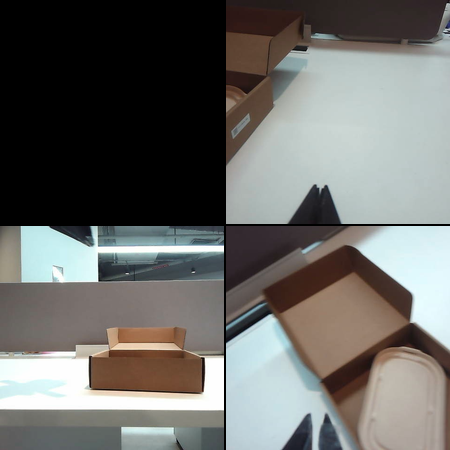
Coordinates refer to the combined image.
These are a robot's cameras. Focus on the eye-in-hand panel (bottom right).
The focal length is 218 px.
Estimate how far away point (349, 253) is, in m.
0.493
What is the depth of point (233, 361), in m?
0.499
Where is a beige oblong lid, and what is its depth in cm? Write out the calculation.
Location: (405, 402)
Endpoints: (364, 398), (446, 398)
Apparent span = 446 − 364 = 82 px
True span ≈ 13.2 cm
Distance = focal length × true span / apparent span = 218 × 13.2 / 82 = 35.1 cm
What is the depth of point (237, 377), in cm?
47.2
